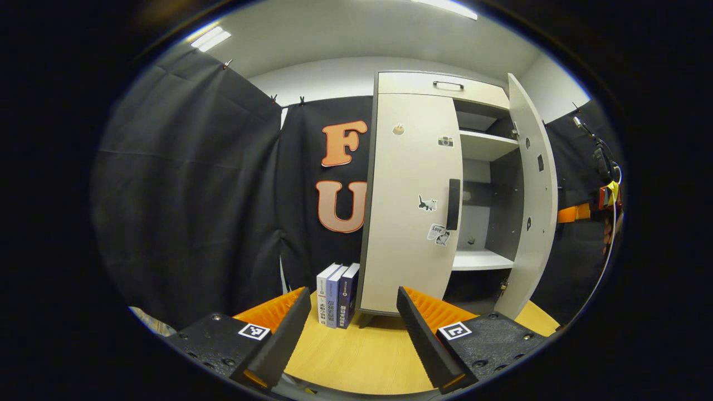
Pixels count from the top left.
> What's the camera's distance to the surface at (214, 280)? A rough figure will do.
534 mm
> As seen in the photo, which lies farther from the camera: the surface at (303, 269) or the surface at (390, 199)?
The surface at (303, 269)
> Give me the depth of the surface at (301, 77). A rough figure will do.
1012 mm
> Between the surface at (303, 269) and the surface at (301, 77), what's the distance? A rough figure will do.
1582 mm
